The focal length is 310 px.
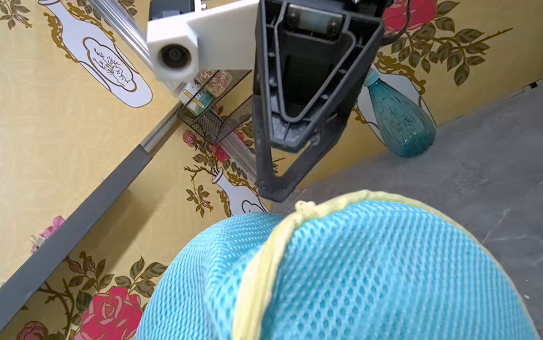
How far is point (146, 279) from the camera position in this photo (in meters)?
0.638

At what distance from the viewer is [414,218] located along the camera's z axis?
124 mm

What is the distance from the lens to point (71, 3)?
0.754 metres

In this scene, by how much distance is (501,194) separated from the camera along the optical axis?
1.595 feet

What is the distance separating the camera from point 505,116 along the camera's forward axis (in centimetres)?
58.8

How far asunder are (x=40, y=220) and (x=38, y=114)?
0.219 metres

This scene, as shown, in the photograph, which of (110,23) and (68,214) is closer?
(68,214)

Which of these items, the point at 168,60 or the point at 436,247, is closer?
the point at 436,247

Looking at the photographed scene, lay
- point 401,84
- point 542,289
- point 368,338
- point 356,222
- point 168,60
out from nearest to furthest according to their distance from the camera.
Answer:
point 368,338 < point 356,222 < point 168,60 < point 542,289 < point 401,84

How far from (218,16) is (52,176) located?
561mm

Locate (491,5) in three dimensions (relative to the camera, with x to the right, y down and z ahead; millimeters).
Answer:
(385, -272, 612)

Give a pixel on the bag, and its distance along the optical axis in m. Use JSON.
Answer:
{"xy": [386, 316], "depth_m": 0.100}

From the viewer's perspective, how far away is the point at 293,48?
179mm

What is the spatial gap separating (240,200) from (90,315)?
492 mm

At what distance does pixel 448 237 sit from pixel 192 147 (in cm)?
81.1

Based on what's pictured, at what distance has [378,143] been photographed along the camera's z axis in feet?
2.708

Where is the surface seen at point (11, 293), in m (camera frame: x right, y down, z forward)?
(-0.327, 0.146, 0.346)

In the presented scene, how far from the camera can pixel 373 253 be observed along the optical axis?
0.367ft
